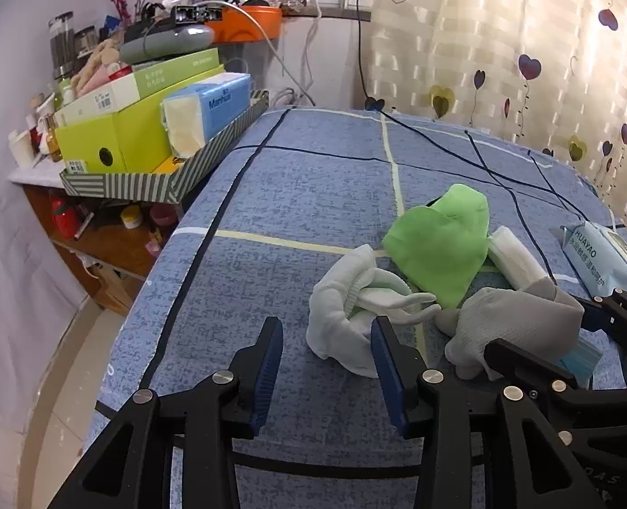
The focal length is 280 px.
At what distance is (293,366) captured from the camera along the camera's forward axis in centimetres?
14.6

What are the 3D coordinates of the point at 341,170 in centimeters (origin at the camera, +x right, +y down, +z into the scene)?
(3.0, -9.3, 29.3)

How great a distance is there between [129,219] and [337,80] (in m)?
0.627

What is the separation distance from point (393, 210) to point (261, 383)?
21.2 centimetres

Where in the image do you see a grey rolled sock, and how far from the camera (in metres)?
(513, 321), 0.117 metres

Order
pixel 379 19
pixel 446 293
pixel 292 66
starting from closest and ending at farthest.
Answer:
pixel 446 293 → pixel 379 19 → pixel 292 66

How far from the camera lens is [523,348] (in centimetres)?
10.7

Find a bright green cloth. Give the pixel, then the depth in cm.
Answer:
(441,245), 18.3 cm

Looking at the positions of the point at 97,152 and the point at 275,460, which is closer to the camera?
the point at 275,460

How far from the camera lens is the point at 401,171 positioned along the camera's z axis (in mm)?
301

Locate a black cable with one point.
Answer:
(431,139)

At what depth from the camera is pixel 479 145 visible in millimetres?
403

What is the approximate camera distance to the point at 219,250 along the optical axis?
201 mm

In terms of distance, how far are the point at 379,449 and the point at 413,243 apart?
13.7 cm

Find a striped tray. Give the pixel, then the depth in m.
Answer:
(169, 182), 0.236 m

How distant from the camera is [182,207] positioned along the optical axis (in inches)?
10.36

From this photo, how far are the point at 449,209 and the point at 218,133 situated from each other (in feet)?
0.890

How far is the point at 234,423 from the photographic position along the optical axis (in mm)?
64

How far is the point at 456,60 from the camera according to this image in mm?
391

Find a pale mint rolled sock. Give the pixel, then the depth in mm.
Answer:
(347, 312), 133 mm

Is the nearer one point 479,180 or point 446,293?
point 446,293

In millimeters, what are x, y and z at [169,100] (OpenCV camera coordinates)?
(-172, -181, 257)

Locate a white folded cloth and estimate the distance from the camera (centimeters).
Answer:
[515, 258], 18.8 centimeters
